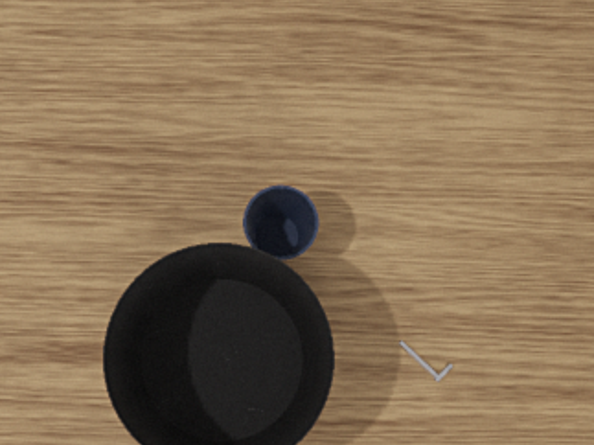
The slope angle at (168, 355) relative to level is 0 deg.
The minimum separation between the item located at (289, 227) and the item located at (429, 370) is 14 cm.
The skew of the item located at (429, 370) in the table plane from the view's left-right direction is 43 deg.
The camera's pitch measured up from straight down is 9 deg.
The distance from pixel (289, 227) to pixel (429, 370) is 20 cm.
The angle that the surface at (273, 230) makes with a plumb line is 89 deg.
